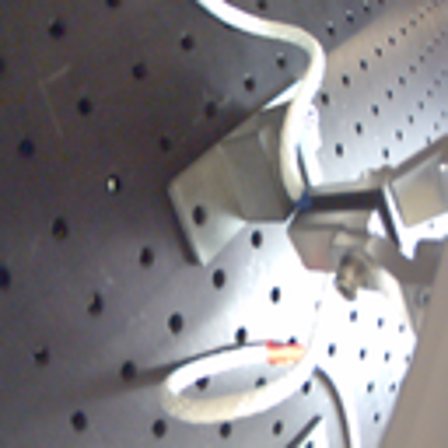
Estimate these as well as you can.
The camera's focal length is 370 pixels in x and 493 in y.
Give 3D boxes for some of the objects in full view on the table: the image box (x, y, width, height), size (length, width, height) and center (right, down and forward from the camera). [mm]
metal bracket: [168, 108, 122, 158]; [52, 30, 30]; [8, -12, 150] mm

